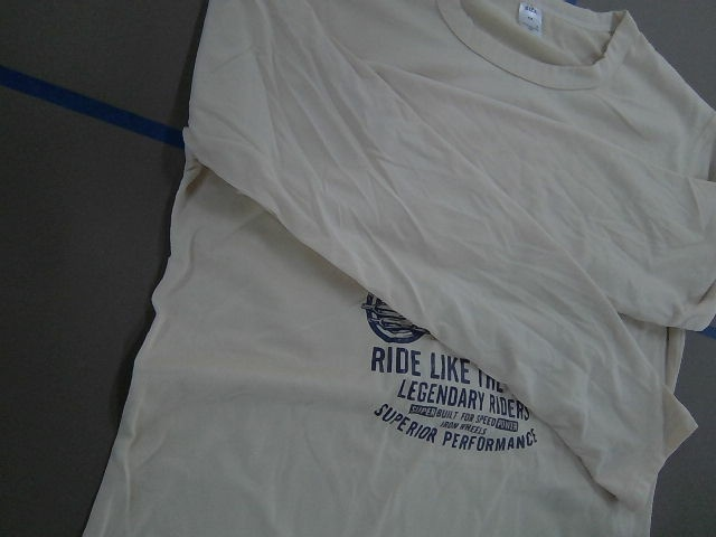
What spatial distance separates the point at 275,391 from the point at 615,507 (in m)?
0.286

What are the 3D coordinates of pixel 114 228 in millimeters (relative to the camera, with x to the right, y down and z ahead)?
(-135, -24, 288)

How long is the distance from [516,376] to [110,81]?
0.324 m

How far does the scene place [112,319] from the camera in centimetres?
28.6

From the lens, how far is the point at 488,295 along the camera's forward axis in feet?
1.225

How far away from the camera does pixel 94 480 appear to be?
27.9 cm

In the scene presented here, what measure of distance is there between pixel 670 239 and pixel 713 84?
0.521 feet

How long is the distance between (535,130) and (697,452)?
306 mm

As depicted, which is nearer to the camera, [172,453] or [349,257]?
[172,453]

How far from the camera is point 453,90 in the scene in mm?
369

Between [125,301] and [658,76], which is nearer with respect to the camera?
[125,301]

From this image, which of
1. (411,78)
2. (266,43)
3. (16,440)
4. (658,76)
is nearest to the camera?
(16,440)

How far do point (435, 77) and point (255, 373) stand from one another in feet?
0.770

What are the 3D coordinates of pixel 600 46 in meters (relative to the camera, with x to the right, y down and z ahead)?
(0.198, -0.184, 0.425)

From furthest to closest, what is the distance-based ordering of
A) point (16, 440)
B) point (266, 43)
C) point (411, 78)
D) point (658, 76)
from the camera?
point (658, 76), point (411, 78), point (266, 43), point (16, 440)

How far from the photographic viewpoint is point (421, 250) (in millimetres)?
355

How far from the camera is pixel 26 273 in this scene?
0.272 meters

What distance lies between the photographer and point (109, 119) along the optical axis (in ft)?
0.949

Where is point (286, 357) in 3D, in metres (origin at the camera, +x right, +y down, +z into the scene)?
(-0.044, 0.052, 0.317)

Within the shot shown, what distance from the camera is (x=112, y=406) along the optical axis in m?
0.283

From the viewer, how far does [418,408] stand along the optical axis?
1.137ft

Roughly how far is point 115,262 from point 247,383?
0.331 ft

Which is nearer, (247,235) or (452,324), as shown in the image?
(247,235)
